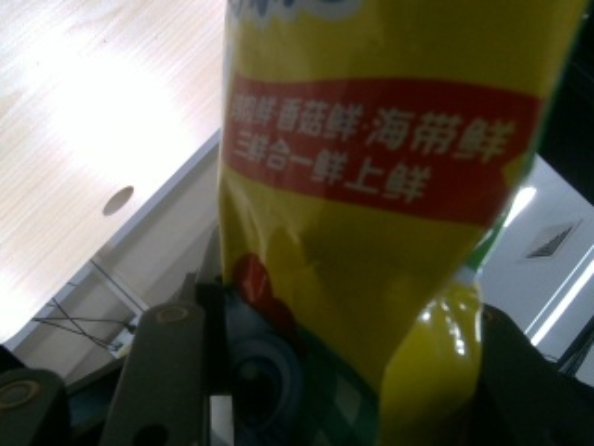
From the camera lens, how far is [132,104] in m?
0.376

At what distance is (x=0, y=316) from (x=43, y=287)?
0.213 feet

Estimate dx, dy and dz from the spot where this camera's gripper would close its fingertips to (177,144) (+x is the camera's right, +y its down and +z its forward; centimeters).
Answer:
(-16.8, -11.7, 44.2)

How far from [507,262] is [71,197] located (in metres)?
3.121

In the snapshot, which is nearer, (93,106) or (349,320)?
(349,320)

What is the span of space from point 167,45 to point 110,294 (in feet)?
7.656

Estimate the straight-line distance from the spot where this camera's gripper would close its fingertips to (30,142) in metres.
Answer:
0.281

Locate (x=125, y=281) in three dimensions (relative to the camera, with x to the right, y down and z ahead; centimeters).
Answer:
(-105.3, 35.8, 239.1)

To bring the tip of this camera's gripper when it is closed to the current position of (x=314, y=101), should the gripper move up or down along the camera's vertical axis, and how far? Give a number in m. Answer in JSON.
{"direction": "up", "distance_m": 0.025}

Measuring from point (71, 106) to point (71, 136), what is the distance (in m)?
0.038

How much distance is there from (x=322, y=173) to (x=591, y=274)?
129.80 inches

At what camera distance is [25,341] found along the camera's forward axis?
214.5 centimetres

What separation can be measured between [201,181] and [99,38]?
234.5 cm

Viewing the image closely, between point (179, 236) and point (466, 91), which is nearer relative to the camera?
point (466, 91)

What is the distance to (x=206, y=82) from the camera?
0.476 m

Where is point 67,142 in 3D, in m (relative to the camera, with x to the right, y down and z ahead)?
(-0.199, -0.070, 0.334)

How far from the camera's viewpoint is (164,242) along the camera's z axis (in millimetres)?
2491

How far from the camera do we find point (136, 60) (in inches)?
12.86

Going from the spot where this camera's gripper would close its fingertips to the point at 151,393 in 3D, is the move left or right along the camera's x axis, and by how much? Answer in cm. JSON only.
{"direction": "left", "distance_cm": 1.9}

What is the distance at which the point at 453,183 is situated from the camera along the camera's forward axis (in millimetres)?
56

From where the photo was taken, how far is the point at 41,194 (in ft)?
1.189

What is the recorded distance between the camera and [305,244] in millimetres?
64

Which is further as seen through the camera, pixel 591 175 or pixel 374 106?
pixel 591 175

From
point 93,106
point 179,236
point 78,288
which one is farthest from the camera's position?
point 179,236

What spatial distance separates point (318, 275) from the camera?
0.209ft

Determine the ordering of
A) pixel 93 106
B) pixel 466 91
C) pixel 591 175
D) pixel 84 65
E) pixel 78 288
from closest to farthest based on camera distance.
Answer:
pixel 466 91, pixel 84 65, pixel 93 106, pixel 591 175, pixel 78 288

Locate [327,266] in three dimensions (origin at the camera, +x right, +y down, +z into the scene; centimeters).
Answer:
(0.5, 0.7, 6.3)
